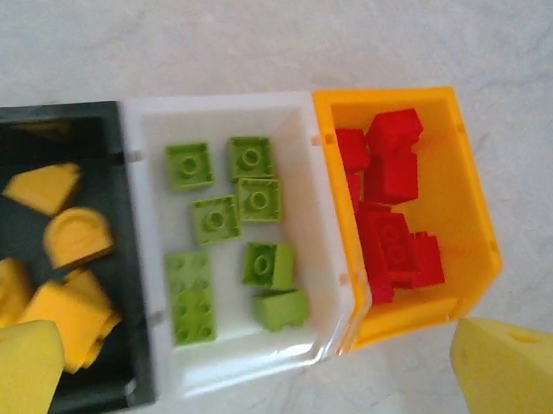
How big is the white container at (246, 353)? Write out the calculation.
True span ≈ 18.2 cm
Edge pixels: (222, 96), (259, 376)
Span in pixels = √((259 - 222)² + (376 - 96)²) = 282 px
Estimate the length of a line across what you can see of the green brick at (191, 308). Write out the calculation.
True span ≈ 6.2 cm
Edge pixels: (186, 252), (194, 342)
Span in pixels = √((194 - 186)² + (342 - 252)²) = 90 px
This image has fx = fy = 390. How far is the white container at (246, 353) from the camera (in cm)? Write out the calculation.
Depth = focal length · true span / span in pixels = 390 · 18.2 / 282 = 25.2 cm
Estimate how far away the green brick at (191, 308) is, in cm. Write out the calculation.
Depth = focal length · true span / span in pixels = 390 · 6.2 / 90 = 26.9 cm
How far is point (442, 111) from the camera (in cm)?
29.3
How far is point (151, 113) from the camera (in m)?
0.226
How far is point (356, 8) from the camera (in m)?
0.381
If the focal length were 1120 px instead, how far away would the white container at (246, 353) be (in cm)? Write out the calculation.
Depth = focal length · true span / span in pixels = 1120 · 18.2 / 282 = 72.3 cm
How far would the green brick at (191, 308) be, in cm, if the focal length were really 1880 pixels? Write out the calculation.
Depth = focal length · true span / span in pixels = 1880 · 6.2 / 90 = 129.5 cm
